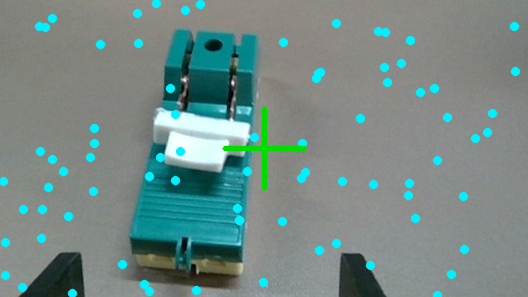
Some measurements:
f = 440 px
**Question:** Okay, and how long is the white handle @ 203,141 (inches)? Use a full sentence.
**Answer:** Physically, the white handle @ 203,141 is about 1.5 inches in length.

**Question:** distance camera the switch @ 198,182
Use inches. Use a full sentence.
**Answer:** The switch @ 198,182 lies at roughly 6.9 inches from the camera.

